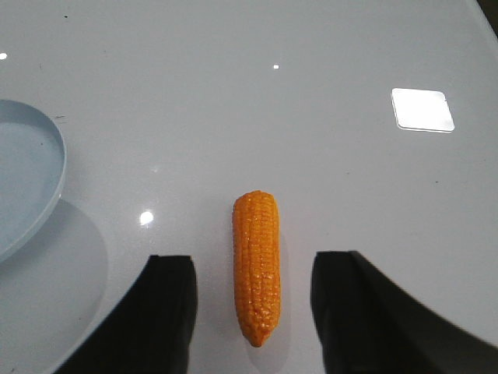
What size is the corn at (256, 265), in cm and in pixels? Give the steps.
Actual span ~ 13.5 cm
Edges: (255, 191), (258, 346)
Apparent span = sqrt((258 - 255)**2 + (346 - 191)**2) = 155 px
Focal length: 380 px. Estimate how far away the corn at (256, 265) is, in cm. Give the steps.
Distance from the camera = focal length * actual span / apparent span = 380 * 13.5 / 155 = 33.1 cm
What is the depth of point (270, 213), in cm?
34.8
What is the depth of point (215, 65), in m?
0.54
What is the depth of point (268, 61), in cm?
54.8
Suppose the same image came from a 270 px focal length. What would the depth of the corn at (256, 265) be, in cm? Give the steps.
Distance from the camera = focal length * actual span / apparent span = 270 * 13.5 / 155 = 23.5 cm
